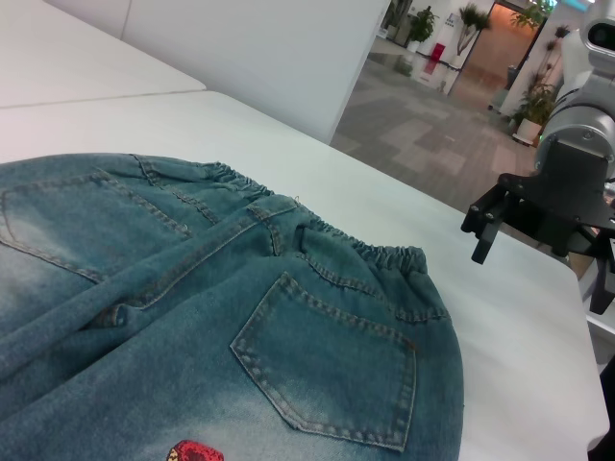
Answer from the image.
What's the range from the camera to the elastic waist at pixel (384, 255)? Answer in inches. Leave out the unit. 19.6
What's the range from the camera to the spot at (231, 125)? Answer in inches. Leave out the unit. 30.3
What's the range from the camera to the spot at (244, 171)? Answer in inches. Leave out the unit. 25.2
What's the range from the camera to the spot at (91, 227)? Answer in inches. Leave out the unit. 14.6
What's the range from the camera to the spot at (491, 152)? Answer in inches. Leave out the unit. 191.0
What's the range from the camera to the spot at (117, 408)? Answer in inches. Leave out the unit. 10.7
